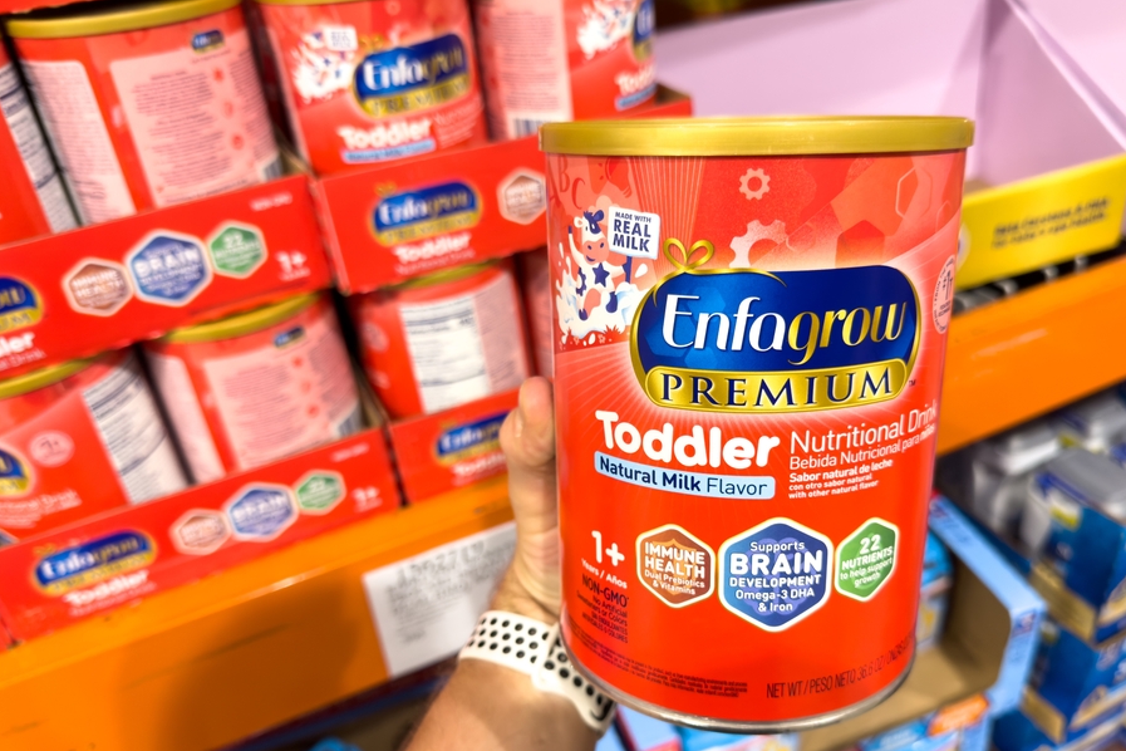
**Camera-to-gold can lid @ (761, 136) range (centimetres)?**
37.8 cm

**The red formula can @ (747, 405): how wide (centimetres)?**
13.4 cm

**how long is the thing, the red formula can @ (747, 405)
I need it in centimetres.**
21.4 cm

**Depth of the red formula can @ (747, 405) from the viewer (centimetres)?**
40.2 cm

